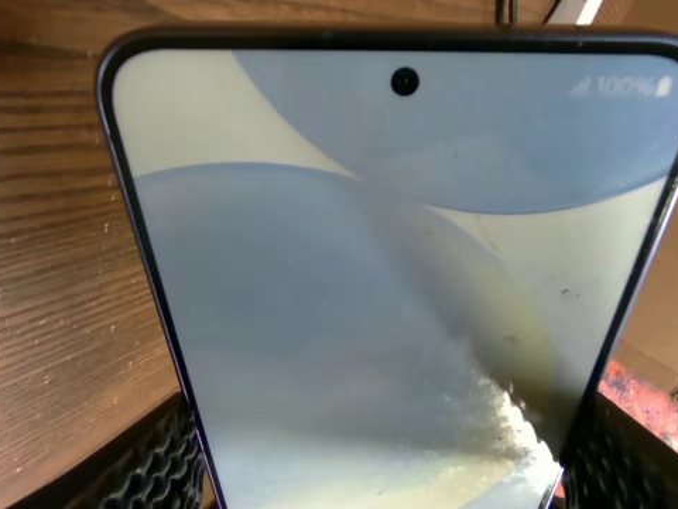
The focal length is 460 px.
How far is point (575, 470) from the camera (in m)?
0.09
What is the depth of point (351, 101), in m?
0.06
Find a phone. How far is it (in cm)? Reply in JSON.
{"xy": [400, 188], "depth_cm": 6.2}
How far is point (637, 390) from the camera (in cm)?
93.4
